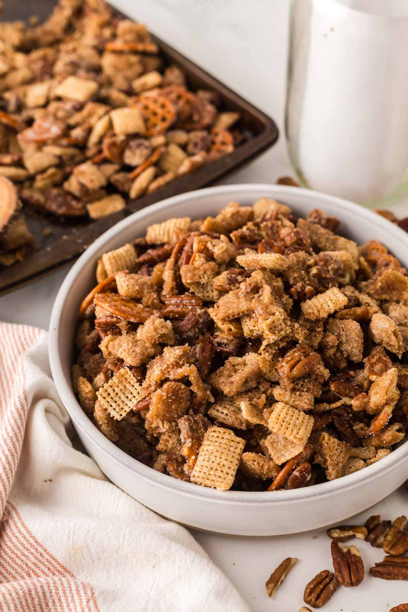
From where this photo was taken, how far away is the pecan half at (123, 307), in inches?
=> Approximately 15.8 inches.
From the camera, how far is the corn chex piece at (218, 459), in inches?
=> Approximately 14.3 inches.
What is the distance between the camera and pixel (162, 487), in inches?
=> Approximately 14.3 inches.
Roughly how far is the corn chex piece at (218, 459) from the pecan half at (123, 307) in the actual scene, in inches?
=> Approximately 3.1 inches.
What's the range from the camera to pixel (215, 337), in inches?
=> Approximately 15.4 inches.
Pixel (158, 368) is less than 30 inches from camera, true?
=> Yep.
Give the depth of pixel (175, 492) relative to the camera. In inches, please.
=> Approximately 14.3 inches.
